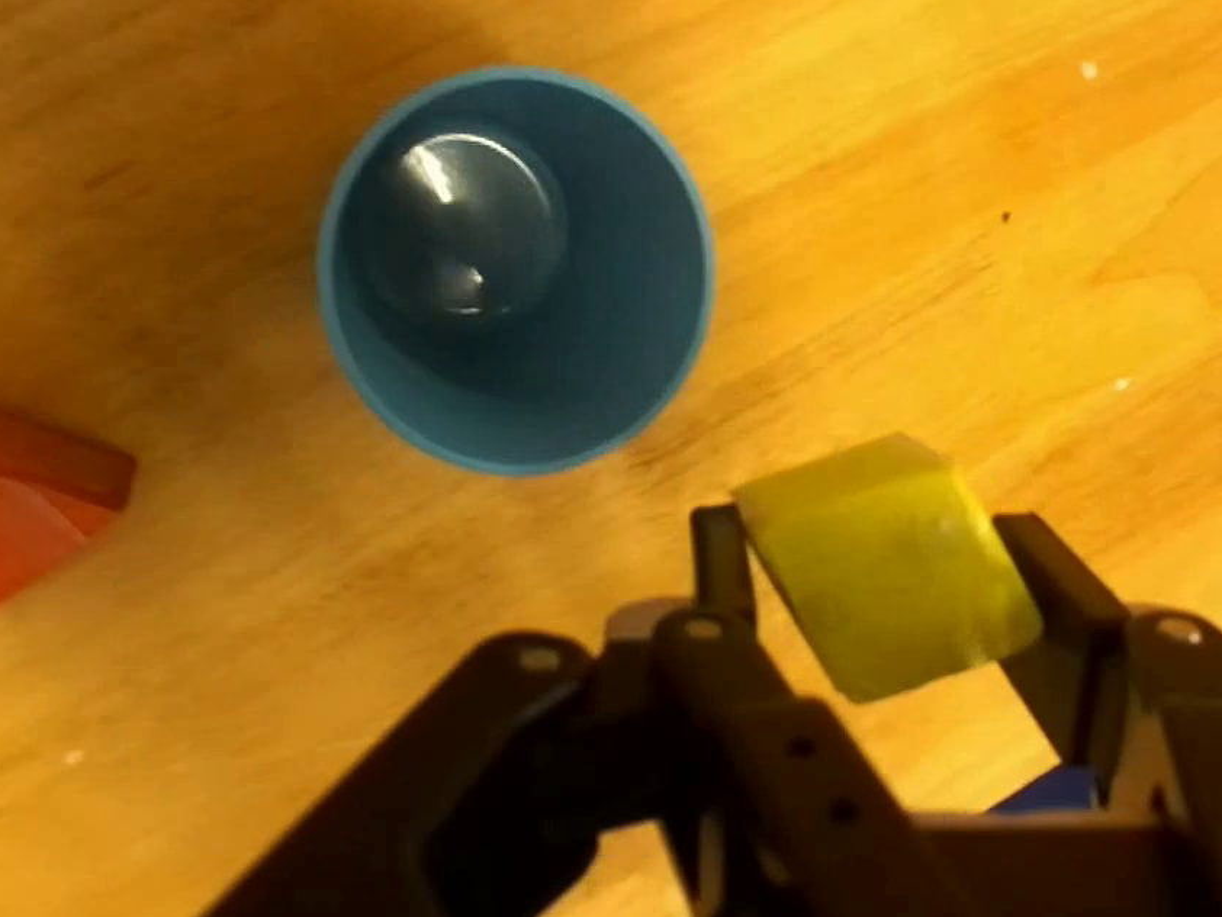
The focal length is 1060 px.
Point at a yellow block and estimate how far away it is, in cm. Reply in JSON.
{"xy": [899, 573], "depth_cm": 15.0}
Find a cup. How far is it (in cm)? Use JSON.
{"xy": [639, 277], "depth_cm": 23.8}
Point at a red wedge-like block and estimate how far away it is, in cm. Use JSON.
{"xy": [0, 510], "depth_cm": 22.5}
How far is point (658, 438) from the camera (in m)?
0.30
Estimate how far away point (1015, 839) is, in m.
0.10
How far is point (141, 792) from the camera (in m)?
0.28
